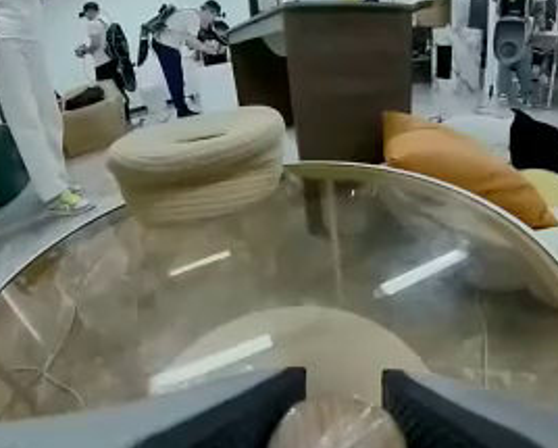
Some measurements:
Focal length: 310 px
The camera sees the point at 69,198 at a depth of 166 cm.
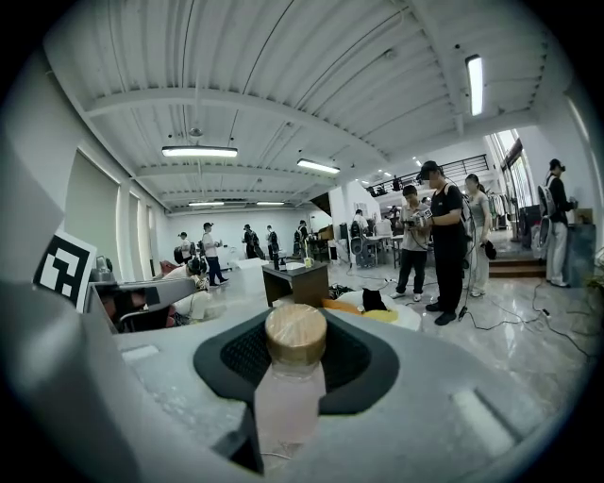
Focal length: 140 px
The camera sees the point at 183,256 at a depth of 351 cm.
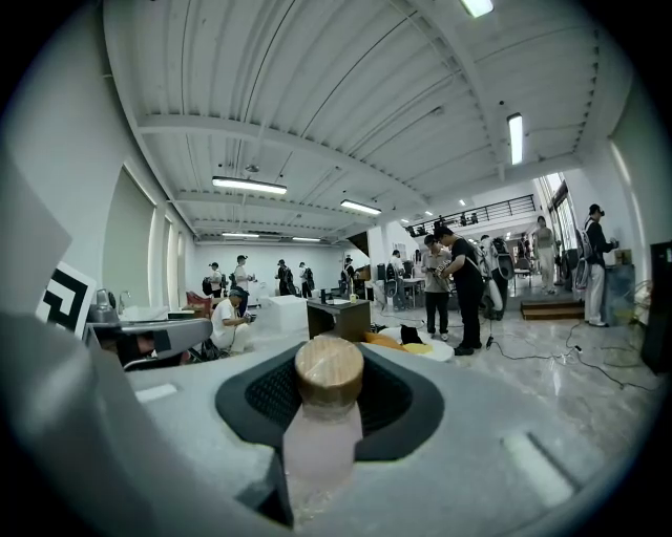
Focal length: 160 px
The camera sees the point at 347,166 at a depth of 214 cm.
